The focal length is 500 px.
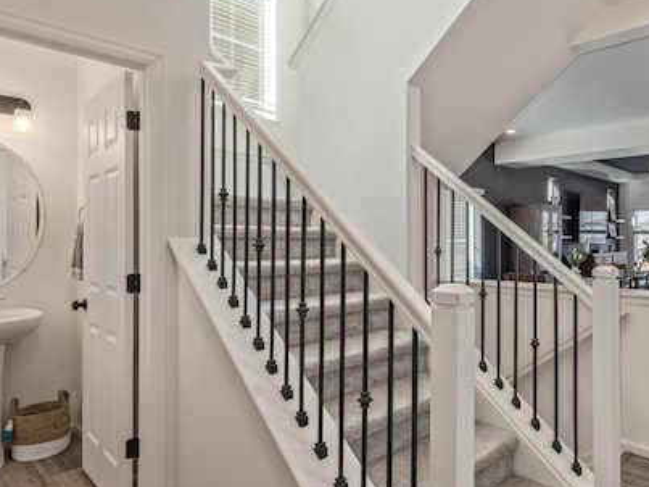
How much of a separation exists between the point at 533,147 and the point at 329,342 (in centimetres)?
558

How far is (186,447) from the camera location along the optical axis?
238cm

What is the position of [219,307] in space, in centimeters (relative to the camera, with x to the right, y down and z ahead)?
(-42, 26, 214)

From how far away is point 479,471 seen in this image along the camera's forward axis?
203 cm

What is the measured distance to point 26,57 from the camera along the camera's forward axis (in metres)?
3.57

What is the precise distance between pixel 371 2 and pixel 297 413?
98.4 inches

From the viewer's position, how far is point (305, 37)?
139 inches

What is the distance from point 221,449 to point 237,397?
0.27 m

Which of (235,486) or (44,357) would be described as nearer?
(235,486)

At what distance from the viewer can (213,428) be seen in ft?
7.08

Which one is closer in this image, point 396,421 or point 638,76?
point 396,421

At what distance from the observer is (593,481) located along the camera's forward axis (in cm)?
204

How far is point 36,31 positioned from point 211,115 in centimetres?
71

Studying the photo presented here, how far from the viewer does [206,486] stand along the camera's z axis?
7.29 feet

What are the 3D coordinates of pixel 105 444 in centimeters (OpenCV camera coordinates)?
(-107, 100, 272)

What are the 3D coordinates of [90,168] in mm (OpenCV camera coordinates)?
(-1263, -418, 2962)

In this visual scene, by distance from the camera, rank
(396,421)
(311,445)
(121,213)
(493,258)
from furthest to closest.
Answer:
(493,258) > (121,213) > (396,421) > (311,445)

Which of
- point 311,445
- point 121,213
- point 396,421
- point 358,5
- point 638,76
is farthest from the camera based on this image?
point 638,76

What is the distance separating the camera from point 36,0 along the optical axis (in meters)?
2.10

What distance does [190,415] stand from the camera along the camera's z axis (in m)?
2.34

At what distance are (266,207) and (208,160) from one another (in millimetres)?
768

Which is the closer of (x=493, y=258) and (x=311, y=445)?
(x=311, y=445)

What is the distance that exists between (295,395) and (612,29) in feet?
9.21
